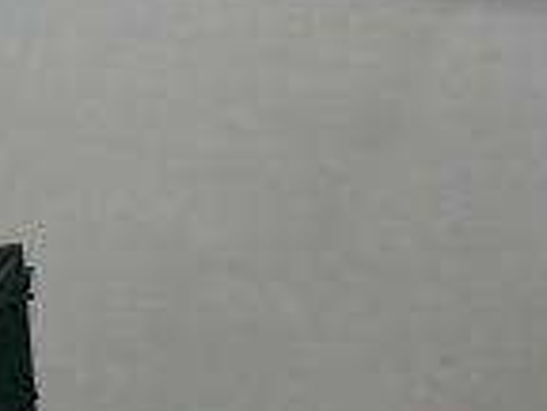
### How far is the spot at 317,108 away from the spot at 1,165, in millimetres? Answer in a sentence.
Measured point to point, the spot at 317,108 and the spot at 1,165 are 90 millimetres apart.

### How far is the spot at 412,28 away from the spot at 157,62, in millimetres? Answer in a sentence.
Measured point to point, the spot at 412,28 and the spot at 157,62 are 74 millimetres apart.

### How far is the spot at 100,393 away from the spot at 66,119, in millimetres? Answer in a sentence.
Measured point to point, the spot at 100,393 and the spot at 66,119 are 88 millimetres apart.

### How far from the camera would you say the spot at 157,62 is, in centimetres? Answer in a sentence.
The spot at 157,62 sits 24 centimetres from the camera.

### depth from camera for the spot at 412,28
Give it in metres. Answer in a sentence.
From the viewpoint of this photo, the spot at 412,28 is 0.24 metres away.

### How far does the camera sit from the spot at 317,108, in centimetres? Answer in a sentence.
The spot at 317,108 appears at a camera distance of 22 centimetres.

